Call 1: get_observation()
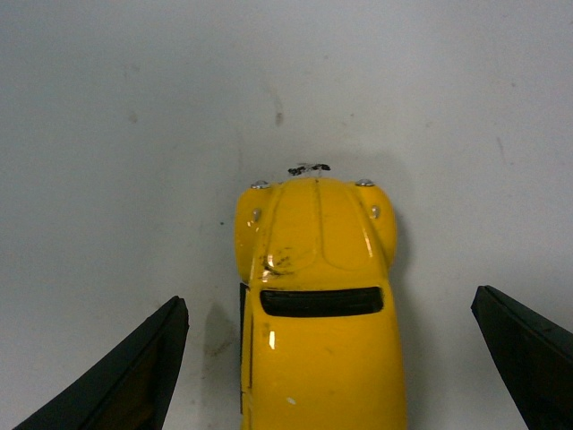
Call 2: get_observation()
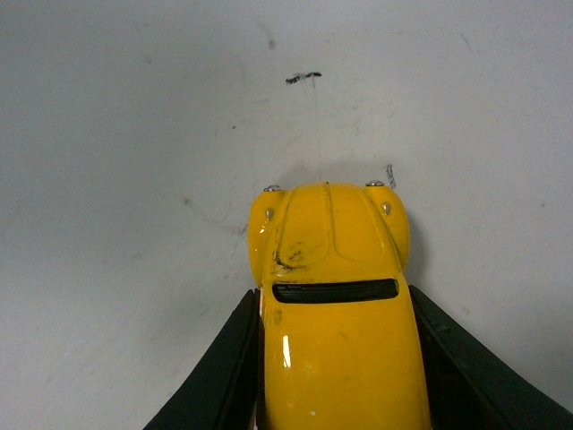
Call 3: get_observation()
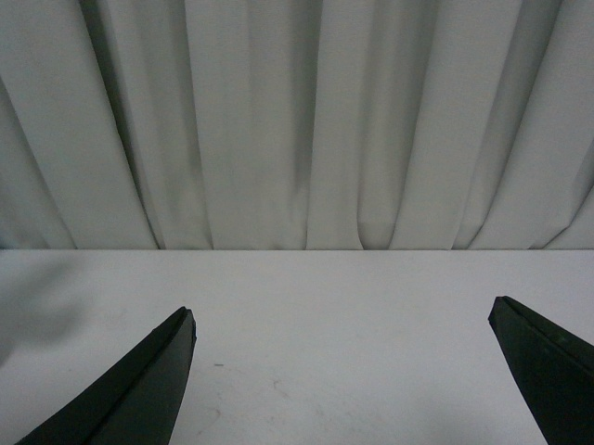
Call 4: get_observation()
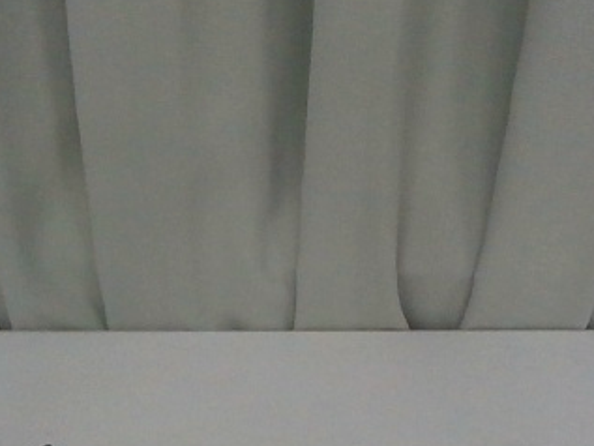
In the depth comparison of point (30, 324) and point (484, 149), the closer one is point (484, 149).
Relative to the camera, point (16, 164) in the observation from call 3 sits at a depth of 0.486 meters.
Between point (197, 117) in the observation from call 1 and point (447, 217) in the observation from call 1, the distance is 0.099 meters.
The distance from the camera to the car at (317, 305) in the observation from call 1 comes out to 0.086 meters.
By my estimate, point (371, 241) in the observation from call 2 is 0.093 meters from the camera.
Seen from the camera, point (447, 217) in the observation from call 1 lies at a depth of 0.129 meters.
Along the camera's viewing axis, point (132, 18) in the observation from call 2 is 0.158 meters out.
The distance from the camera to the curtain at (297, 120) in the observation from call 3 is 0.447 meters.
